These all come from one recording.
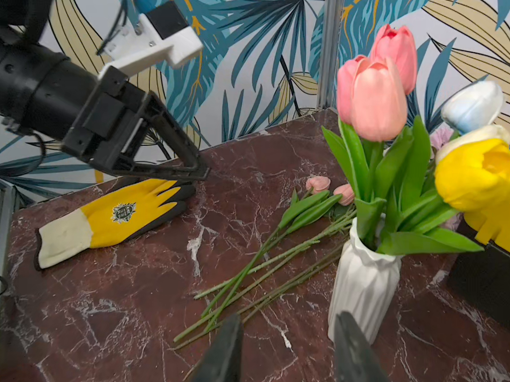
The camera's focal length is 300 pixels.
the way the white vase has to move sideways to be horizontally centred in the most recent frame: left.
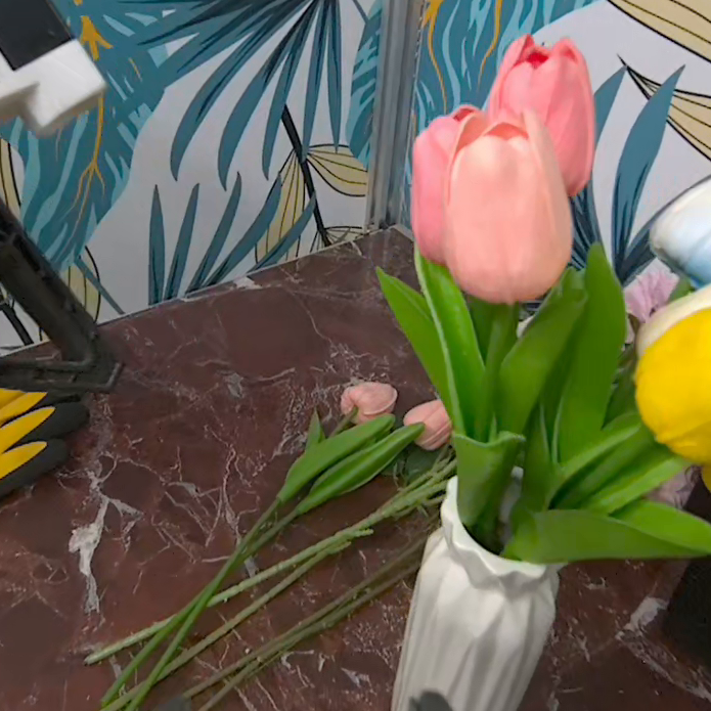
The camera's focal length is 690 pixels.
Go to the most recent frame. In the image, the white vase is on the right.
